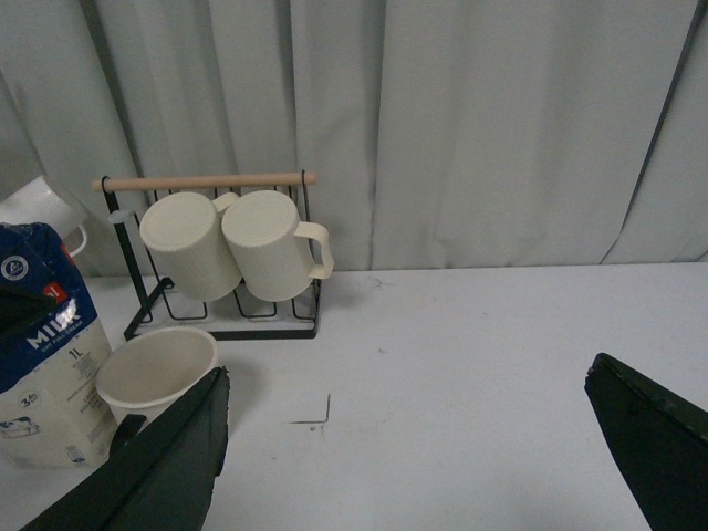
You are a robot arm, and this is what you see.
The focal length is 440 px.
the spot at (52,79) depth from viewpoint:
46.8 cm.
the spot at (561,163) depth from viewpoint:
53.1 cm.
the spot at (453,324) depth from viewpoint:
52.9 cm.
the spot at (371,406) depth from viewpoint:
42.3 cm.
